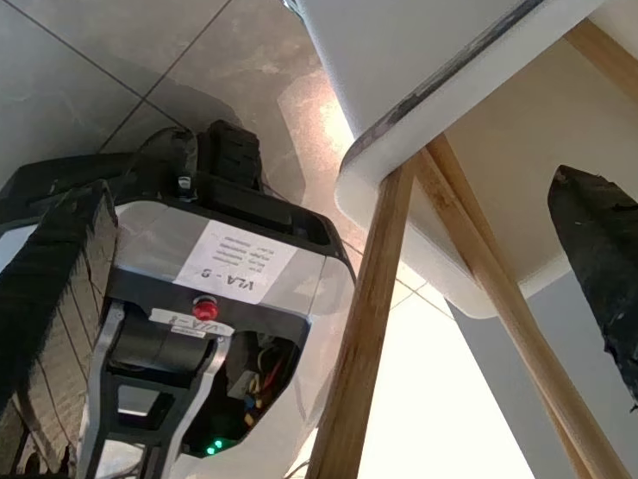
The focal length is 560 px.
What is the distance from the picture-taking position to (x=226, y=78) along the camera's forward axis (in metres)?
0.67

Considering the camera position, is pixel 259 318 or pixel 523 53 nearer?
pixel 523 53

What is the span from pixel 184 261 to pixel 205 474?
18.56 inches

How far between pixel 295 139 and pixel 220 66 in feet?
0.48

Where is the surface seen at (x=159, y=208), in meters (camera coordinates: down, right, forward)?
(-0.029, -0.151, 0.518)

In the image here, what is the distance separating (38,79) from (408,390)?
3.235ft

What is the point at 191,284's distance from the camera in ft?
1.97

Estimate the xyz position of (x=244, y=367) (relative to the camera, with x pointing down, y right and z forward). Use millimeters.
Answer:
(182, -110, 805)

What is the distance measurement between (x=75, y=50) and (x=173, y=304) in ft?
1.01

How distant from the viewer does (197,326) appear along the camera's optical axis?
0.66 meters

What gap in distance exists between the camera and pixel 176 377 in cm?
75.7

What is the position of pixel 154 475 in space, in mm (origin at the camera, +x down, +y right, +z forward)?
(321, -226, 762)

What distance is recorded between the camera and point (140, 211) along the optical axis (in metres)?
0.52

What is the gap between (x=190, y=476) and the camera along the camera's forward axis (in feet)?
2.90

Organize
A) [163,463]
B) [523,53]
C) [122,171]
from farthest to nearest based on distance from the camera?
[163,463]
[122,171]
[523,53]

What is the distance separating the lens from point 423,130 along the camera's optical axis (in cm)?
12.8

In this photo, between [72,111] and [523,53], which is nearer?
[523,53]

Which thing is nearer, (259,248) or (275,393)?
(259,248)

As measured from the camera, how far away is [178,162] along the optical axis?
54.5 cm

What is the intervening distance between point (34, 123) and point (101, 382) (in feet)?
1.11

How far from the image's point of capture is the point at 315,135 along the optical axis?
2.473 feet

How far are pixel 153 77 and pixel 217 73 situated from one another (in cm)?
7.6

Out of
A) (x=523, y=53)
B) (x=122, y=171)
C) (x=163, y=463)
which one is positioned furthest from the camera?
(x=163, y=463)
